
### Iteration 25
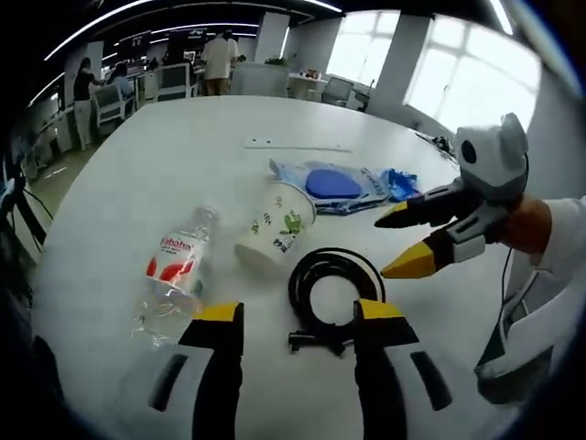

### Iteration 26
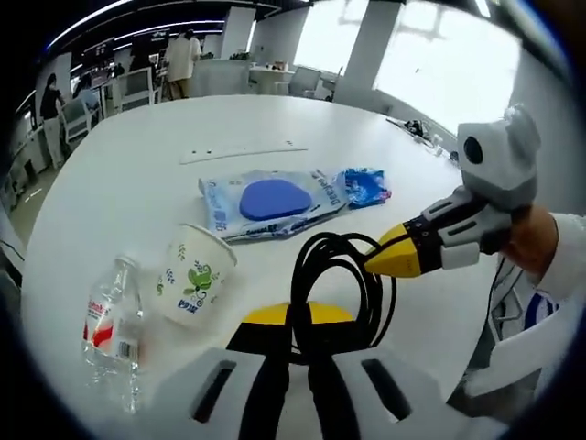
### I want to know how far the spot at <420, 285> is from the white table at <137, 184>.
~50.4 cm

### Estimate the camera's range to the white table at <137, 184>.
It's roughly 24.9 cm from the lens.

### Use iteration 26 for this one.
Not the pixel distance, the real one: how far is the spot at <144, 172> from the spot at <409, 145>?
Looks like 106.7 cm.

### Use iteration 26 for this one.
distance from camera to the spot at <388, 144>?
I'd say 68.8 cm.

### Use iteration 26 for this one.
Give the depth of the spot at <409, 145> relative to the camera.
About 82.6 cm from the camera.

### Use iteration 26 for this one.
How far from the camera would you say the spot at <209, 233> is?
That's 15.1 cm.

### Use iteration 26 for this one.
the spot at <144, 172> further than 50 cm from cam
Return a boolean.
False

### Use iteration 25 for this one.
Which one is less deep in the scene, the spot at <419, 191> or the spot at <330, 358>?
The spot at <330, 358> is the nearer one.

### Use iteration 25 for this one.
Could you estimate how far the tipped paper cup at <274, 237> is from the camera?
Around 17.0 cm.

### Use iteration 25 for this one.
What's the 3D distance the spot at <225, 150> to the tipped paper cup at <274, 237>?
Looks like 28.0 cm.

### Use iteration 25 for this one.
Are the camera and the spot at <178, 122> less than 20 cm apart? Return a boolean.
False

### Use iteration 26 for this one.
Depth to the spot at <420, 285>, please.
Around 24.5 cm.

